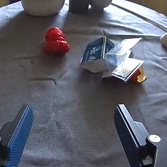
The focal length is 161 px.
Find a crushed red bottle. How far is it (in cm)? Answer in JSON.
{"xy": [56, 41], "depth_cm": 36.0}
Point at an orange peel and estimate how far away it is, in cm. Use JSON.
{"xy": [139, 76], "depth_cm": 32.6}
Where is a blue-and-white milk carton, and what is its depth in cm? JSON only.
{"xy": [96, 54], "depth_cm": 32.7}
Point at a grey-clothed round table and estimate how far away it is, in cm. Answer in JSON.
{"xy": [72, 96], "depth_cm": 29.5}
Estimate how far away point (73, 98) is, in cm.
29.3
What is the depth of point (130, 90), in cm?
31.5
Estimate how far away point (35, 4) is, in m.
0.49
